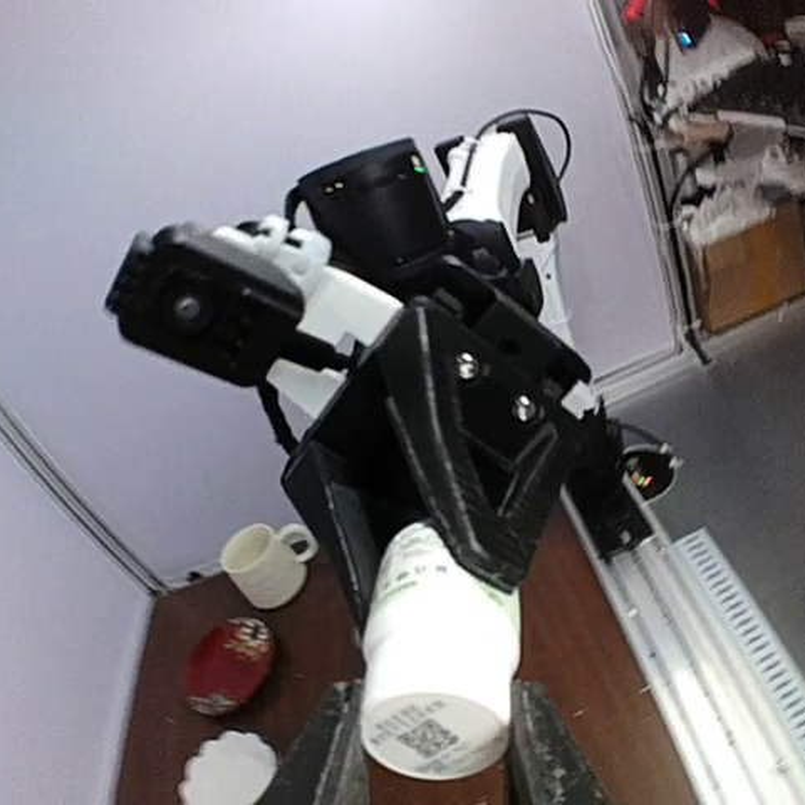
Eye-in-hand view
<question>Move the jaws to point at the white bottle at (441,644): how far each way in centimeters?</question>
<answer>Right: 0.1 cm, then up: 2.0 cm.</answer>
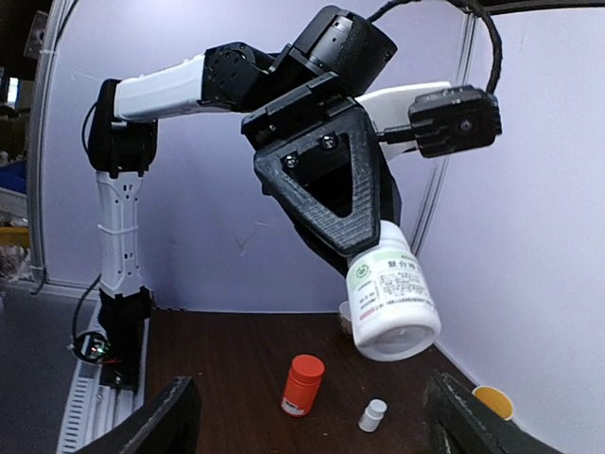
<question>Move the jaws to point at the bottle at (395,322): how far each way?
(A) right: 2.6 cm, then down: 2.2 cm
(B) right: 2.6 cm, then up: 2.2 cm
(C) left: 2.6 cm, then up: 2.2 cm
(D) left: 2.6 cm, then down: 2.2 cm</question>
<answer>B</answer>
